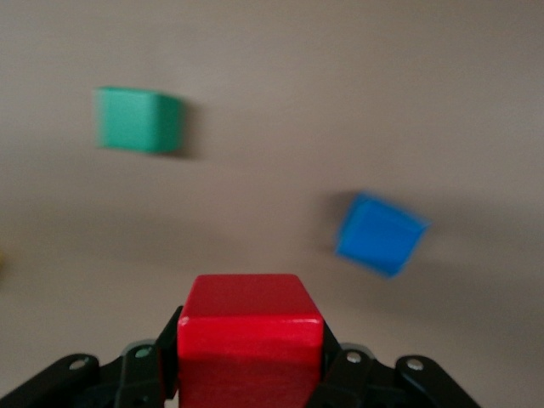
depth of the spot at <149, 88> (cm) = 30.9
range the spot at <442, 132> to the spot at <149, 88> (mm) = 266
